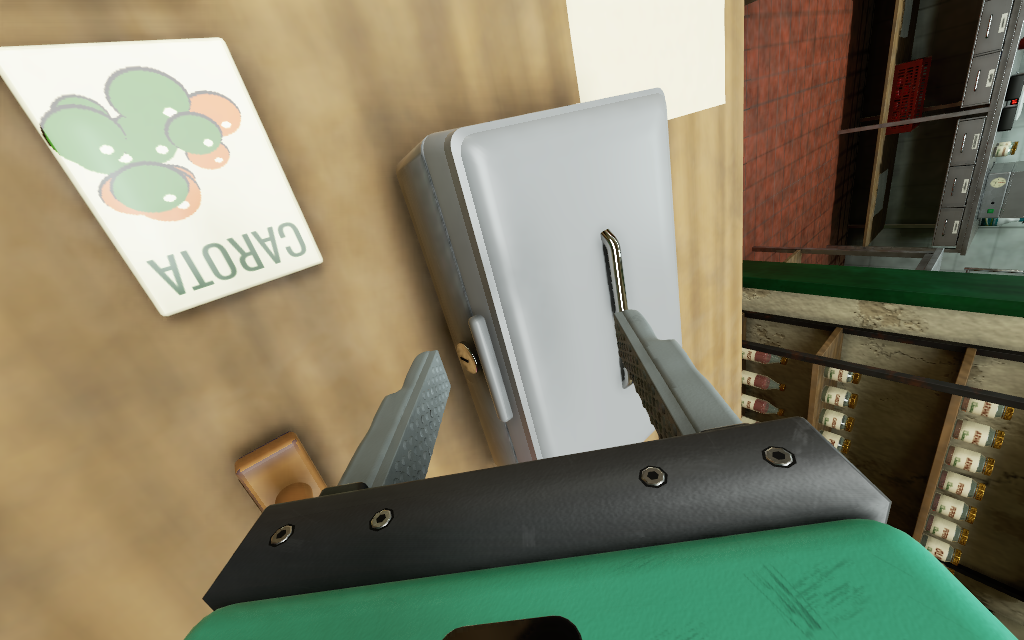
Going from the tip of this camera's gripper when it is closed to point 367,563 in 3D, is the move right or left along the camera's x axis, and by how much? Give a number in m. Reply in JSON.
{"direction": "left", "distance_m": 0.031}

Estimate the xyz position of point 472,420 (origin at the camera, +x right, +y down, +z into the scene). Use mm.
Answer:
(-30, 77, 293)

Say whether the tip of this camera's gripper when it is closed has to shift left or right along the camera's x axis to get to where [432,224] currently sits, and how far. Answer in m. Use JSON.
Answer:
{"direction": "left", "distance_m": 0.049}

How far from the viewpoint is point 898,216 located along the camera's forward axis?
12.115 feet

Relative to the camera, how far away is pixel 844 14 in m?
2.867

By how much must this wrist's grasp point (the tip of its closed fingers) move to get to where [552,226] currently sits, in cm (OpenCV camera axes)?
(1.4, -6.2, 3.2)

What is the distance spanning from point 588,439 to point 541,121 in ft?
0.622

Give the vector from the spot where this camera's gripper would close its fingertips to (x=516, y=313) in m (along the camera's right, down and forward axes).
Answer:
(-0.005, -0.017, 0.030)

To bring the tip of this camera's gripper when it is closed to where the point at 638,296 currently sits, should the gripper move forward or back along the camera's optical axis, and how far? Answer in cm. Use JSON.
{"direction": "forward", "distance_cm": 9.1}

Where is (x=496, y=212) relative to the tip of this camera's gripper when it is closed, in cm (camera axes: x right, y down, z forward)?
(-1.4, -6.3, 1.0)

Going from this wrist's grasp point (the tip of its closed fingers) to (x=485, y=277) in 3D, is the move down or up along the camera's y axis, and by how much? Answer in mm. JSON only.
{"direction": "up", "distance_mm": 34}

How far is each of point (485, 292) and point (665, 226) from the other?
145mm

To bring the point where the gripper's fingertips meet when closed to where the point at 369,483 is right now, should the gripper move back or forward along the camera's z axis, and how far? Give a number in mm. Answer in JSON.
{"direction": "back", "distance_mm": 65}

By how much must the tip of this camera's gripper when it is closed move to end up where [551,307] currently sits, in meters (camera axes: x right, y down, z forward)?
(0.014, -0.020, 0.043)

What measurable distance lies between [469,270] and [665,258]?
5.89 inches

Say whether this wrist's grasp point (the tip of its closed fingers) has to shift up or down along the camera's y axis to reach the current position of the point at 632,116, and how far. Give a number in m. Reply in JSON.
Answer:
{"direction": "up", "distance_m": 0.130}

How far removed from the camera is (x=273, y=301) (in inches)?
7.78

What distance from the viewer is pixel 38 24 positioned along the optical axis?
13.7 cm

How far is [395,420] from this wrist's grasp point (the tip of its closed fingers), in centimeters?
6.4

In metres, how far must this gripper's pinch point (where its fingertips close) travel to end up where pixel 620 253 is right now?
0.096
